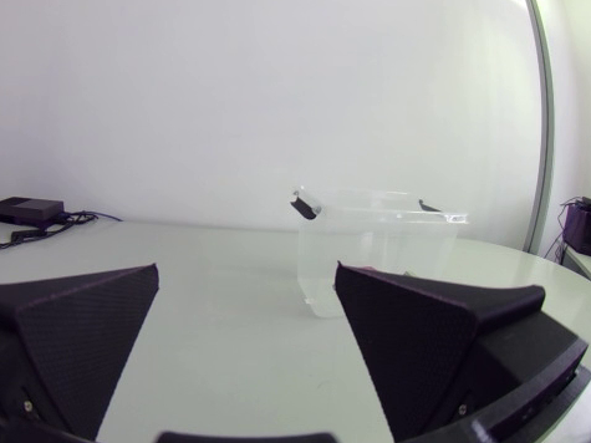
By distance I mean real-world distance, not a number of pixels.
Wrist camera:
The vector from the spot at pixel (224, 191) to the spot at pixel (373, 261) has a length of 50.0 centimeters.
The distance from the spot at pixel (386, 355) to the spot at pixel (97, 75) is 90.8 centimeters.
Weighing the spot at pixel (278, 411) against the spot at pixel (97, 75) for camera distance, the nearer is the spot at pixel (278, 411).
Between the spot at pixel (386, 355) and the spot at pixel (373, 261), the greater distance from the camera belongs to the spot at pixel (373, 261).
